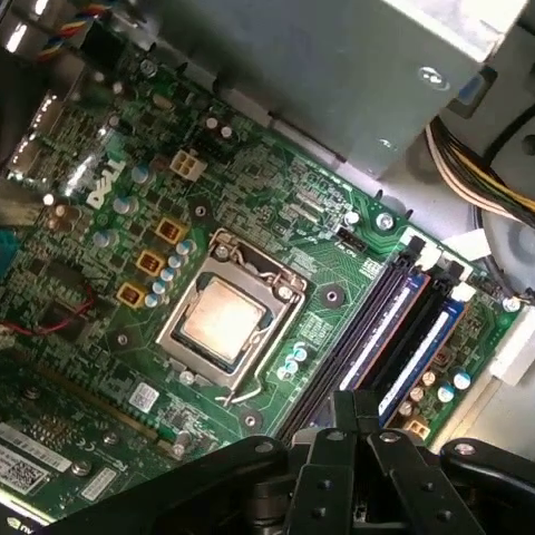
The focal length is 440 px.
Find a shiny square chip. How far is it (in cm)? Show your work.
Pixel: (223, 317)
Opposite edges: (203, 348), (239, 291)
Span in pixels = sqrt((239 - 203)^2 + (348 - 291)^2) = 67 px
Real span: about 3.3 cm
Depth = focal length * real span / span in pixels = 440 * 3.3 / 67 = 21.7 cm
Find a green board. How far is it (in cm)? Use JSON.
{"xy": [105, 289], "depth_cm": 21.5}
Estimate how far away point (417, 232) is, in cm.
20.9
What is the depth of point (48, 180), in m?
0.211
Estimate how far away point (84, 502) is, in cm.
16.1
